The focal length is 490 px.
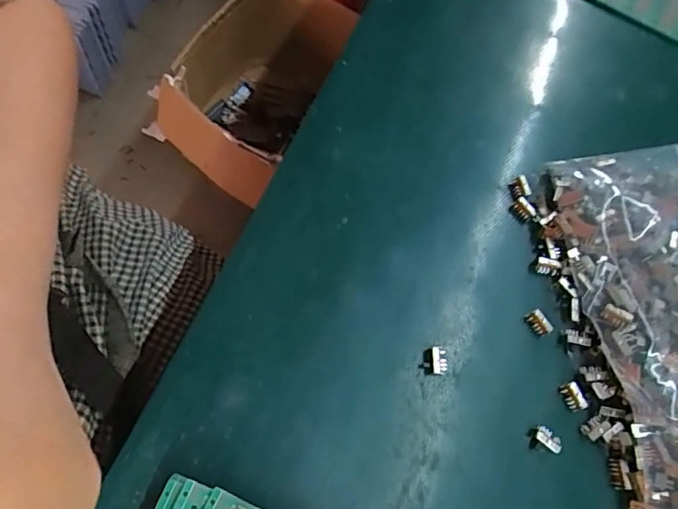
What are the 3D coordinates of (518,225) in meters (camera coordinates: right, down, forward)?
(0.105, -0.017, 0.287)

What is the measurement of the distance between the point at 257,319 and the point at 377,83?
17.0 centimetres

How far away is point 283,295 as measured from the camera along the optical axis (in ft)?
0.817

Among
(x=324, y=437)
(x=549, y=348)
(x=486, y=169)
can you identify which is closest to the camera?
(x=324, y=437)

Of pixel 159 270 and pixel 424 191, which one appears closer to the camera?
pixel 424 191

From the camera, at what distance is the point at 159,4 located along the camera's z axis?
44.60 inches

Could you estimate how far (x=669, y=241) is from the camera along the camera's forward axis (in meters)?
0.269

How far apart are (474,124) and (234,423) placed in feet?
0.742

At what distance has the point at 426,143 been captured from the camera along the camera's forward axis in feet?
0.992

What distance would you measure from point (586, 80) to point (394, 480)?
27.4 cm

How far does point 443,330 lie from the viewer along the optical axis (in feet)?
0.838

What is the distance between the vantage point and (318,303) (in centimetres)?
25.1

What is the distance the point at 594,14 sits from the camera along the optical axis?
34.2 cm

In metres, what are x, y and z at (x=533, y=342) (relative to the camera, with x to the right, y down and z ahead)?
(0.104, 0.047, 0.263)

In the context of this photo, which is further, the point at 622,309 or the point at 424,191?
the point at 424,191

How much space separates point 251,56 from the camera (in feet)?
3.692

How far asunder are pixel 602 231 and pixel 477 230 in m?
0.065

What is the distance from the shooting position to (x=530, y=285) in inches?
10.80

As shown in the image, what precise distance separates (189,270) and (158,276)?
3.0 cm

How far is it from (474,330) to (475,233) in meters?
0.057

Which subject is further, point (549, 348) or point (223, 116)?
point (223, 116)

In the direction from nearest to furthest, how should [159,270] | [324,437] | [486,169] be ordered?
[324,437], [486,169], [159,270]

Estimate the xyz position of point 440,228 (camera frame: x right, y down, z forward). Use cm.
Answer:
(5.8, -1.5, 28.0)
